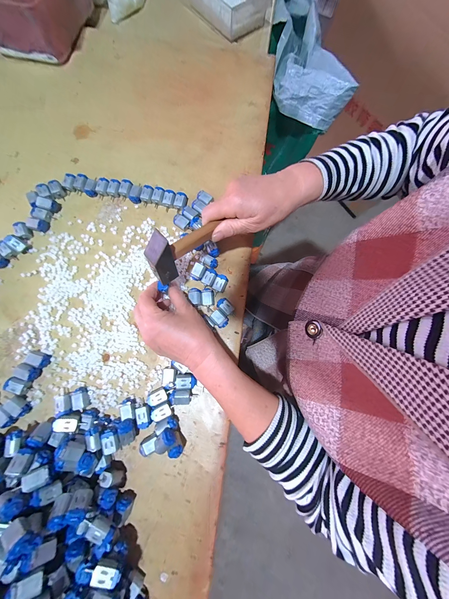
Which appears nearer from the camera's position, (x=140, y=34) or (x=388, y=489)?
(x=388, y=489)

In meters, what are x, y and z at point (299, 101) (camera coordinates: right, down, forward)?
(0.154, -0.408, 0.452)

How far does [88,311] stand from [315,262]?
408mm

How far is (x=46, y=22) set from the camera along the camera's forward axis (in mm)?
405

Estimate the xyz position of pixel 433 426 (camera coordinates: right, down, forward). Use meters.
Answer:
(0.149, 0.090, 0.157)

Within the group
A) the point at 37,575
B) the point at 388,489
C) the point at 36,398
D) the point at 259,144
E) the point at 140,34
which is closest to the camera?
the point at 388,489

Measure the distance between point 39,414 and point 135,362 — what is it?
0.468 ft

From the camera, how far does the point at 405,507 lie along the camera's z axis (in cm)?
16.1

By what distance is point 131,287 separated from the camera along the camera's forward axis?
352 millimetres

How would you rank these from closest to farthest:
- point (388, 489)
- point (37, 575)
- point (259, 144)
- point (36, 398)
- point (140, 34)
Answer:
1. point (388, 489)
2. point (37, 575)
3. point (36, 398)
4. point (259, 144)
5. point (140, 34)

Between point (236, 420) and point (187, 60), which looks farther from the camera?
point (187, 60)

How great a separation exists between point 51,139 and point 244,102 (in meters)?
0.378

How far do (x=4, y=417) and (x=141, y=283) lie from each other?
248 millimetres

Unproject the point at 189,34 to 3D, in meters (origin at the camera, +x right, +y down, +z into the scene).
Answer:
(-0.078, -0.587, 0.487)

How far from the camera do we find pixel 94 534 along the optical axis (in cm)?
24.1

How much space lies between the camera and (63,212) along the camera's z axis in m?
0.383

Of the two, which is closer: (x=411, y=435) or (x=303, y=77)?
(x=411, y=435)

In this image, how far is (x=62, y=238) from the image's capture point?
368mm

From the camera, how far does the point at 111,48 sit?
463mm

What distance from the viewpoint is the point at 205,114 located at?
1.438ft

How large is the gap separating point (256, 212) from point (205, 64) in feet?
1.452

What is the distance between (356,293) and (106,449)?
360 millimetres

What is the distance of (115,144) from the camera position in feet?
1.369
